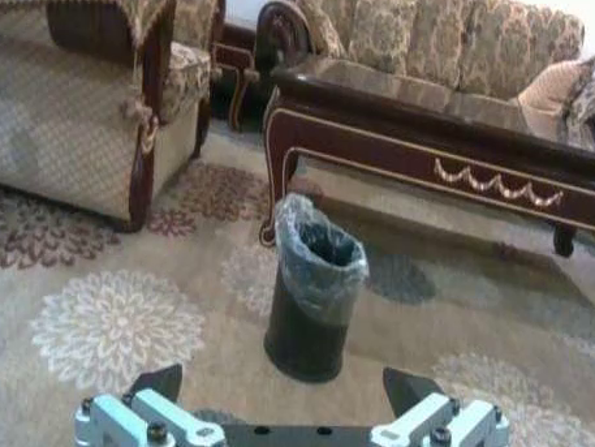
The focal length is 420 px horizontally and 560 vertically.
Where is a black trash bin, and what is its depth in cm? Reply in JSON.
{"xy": [322, 271], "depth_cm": 104.3}
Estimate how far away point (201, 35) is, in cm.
205.0
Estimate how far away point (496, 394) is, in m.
1.239
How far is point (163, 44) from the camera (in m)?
1.429
